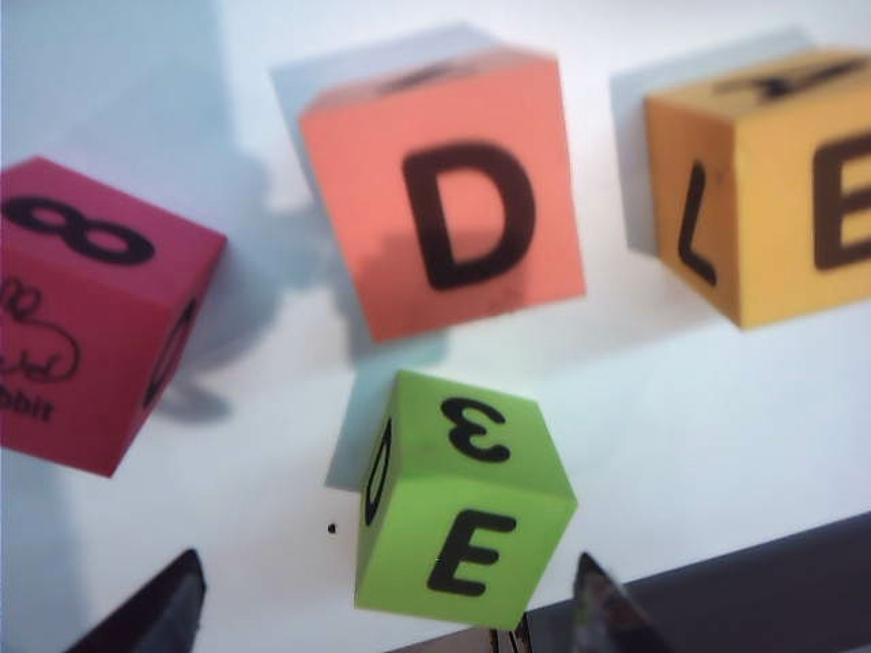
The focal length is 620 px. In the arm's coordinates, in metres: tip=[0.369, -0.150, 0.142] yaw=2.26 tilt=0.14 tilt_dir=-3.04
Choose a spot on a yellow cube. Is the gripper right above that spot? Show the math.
Yellow cube: pixel (760, 150)
Where the gripper would land: (392, 323)
Error right in the picture ~ 0.076 m
Error up in the picture ~ 0.059 m
Picture right, in the arm's axes = (cos(yaw), sin(yaw)) = (cos(2.26), sin(2.26)) = (-0.636, 0.772)
Picture up, in the arm's axes = (-sin(yaw), cos(yaw)) = (-0.772, -0.636)
Move = error right * picture right + error up * picture up = 0.076 * (-0.636, 0.772) + 0.059 * (-0.772, -0.636) = (-0.094, 0.021) m
Target = tip + move = (0.369, -0.150) + (-0.094, 0.021) = (0.275, -0.129) m
Distance to move = sqrt((-0.094)**2 + 0.021**2) = 0.096 m
Lined up (within 0.02 m)? 0.096 >= 0.02, so no
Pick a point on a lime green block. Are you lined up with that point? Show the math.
Lime green block: pixel (467, 502)
Where the gripper would land: (392, 323)
Error right in the picture ~ 0.020 m
Error up in the picture ~ -0.031 m
Picture right, in the arm's axes = (cos(yaw), sin(yaw)) = (cos(2.26), sin(2.26)) = (-0.636, 0.772)
Picture up, in the arm's axes = (-sin(yaw), cos(yaw)) = (-0.772, -0.636)
Move = error right * picture right + error up * picture up = 0.020 * (-0.636, 0.772) + (-0.031) * (-0.772, -0.636) = (0.011, 0.035) m
Target = tip + move = (0.369, -0.150) + (0.011, 0.035) = (0.380, -0.115) m
Distance to move = sqrt(0.011**2 + 0.035**2) = 0.037 m
Lined up (within 0.02 m)? 0.037 >= 0.02, so no
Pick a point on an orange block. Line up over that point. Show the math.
Orange block: pixel (440, 162)
Where the gripper would land: (392, 323)
Error right in the picture ~ 0.010 m
Error up in the picture ~ 0.056 m
Picture right, in the arm's axes = (cos(yaw), sin(yaw)) = (cos(2.26), sin(2.26)) = (-0.636, 0.772)
Picture up, in the arm's axes = (-sin(yaw), cos(yaw)) = (-0.772, -0.636)
Move = error right * picture right + error up * picture up = 0.010 * (-0.636, 0.772) + 0.056 * (-0.772, -0.636) = (-0.050, -0.028) m
Target = tip + move = (0.369, -0.150) + (-0.050, -0.028) = (0.319, -0.178) m
Distance to move = sqrt((-0.050)**2 + (-0.028)**2) = 0.057 m
Lined up already (within 0.02 m)? 0.057 >= 0.02, so no
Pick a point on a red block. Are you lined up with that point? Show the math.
Red block: pixel (106, 272)
Where the gripper would land: (392, 323)
Error right in the picture ~ -0.058 m
Error up in the picture ~ 0.031 m
Picture right, in the arm's axes = (cos(yaw), sin(yaw)) = (cos(2.26), sin(2.26)) = (-0.636, 0.772)
Picture up, in the arm's axes = (-sin(yaw), cos(yaw)) = (-0.772, -0.636)
Move = error right * picture right + error up * picture up = -0.058 * (-0.636, 0.772) + 0.031 * (-0.772, -0.636) = (0.013, -0.064) m
Target = tip + move = (0.369, -0.150) + (0.013, -0.064) = (0.382, -0.214) m
Distance to move = sqrt(0.013**2 + (-0.064)**2) = 0.065 m
Lined up (within 0.02 m)? 0.065 >= 0.02, so no
